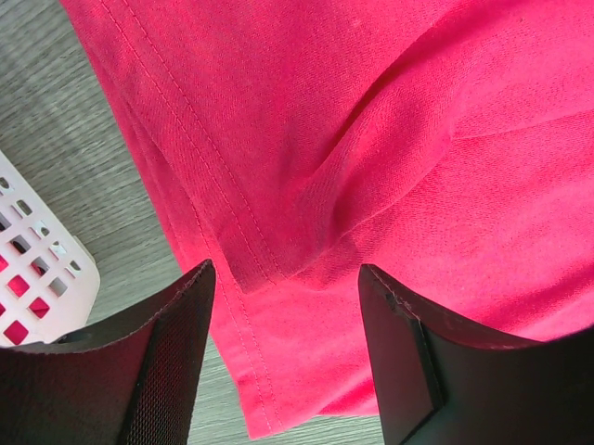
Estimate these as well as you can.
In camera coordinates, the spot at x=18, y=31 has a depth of 13.3 cm.
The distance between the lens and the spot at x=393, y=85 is 11.1 cm.
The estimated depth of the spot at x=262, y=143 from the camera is 13.7 cm.
